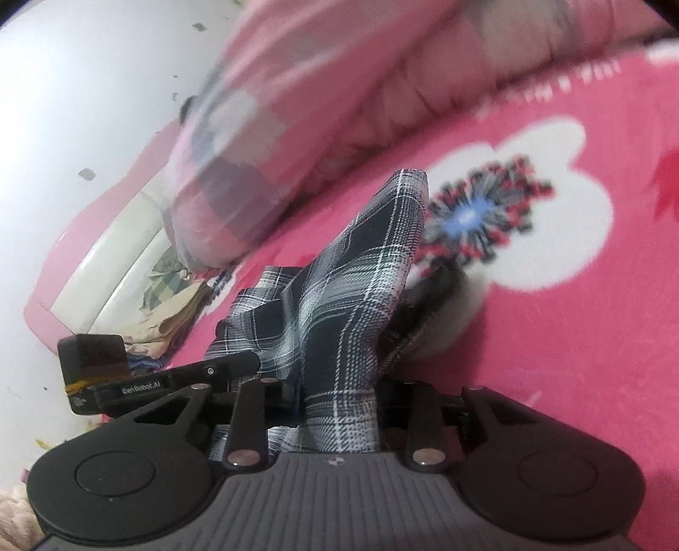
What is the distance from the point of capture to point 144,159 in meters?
1.154

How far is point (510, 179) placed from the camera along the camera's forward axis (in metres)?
0.219

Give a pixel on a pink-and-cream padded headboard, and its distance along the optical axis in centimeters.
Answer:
(106, 254), 103.1 centimeters

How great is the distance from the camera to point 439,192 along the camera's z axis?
0.936 feet

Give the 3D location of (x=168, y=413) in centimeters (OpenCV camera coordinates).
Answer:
(-4.5, 3.5, 7.5)

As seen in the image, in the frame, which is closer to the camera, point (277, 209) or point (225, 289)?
point (277, 209)

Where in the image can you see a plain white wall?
(85, 85)

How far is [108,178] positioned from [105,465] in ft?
4.838

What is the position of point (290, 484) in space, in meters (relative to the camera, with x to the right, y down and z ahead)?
(-0.008, 0.037, 0.050)

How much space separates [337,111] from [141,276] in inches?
42.05

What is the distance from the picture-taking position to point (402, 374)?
182 mm

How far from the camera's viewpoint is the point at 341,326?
94 mm

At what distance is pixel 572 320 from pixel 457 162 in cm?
22.1

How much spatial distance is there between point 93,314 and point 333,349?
1284 millimetres

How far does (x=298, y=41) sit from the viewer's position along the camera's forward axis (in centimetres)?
27.5

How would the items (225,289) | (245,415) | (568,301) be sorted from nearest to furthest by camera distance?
(245,415) → (568,301) → (225,289)

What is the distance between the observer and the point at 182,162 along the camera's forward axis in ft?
1.688

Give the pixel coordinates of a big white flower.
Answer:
[530, 211]

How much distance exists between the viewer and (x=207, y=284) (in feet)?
2.345

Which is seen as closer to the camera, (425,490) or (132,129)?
(425,490)
